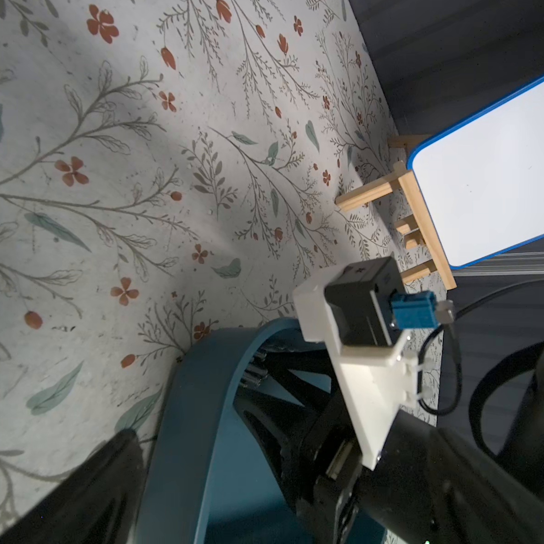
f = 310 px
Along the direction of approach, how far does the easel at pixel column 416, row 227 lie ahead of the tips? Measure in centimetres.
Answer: 29.2 cm
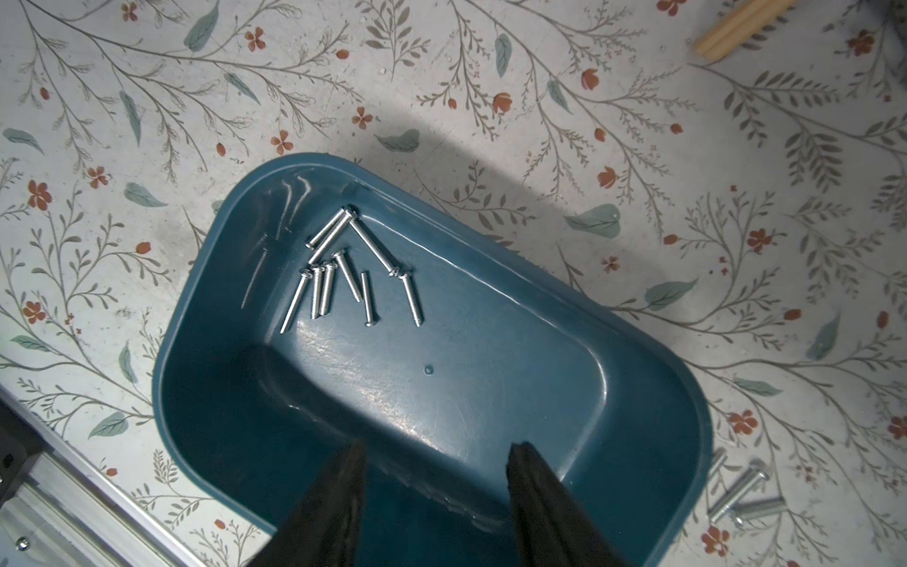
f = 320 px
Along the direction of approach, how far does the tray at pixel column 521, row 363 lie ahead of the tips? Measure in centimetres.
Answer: 9.9 cm
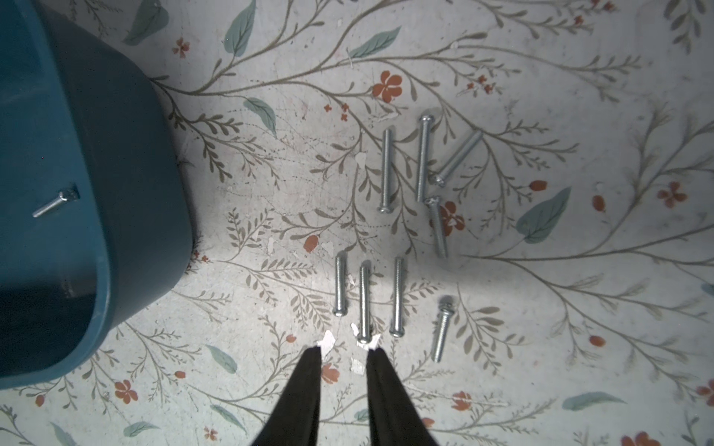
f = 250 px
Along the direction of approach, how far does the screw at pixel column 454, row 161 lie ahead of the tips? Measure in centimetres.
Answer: 7.0 cm
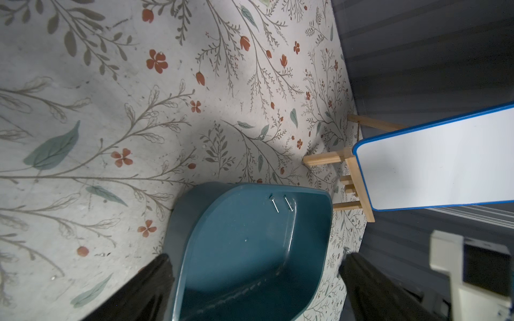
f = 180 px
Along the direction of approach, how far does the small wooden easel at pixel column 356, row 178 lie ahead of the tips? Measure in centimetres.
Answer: 19.1 cm
